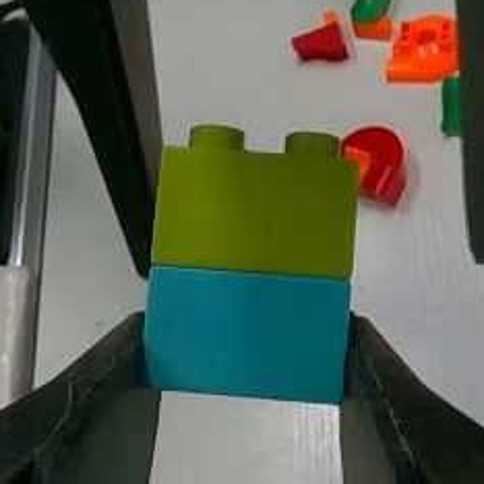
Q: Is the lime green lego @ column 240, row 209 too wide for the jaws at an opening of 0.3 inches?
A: Yep
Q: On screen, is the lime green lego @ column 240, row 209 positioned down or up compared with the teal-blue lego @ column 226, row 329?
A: up
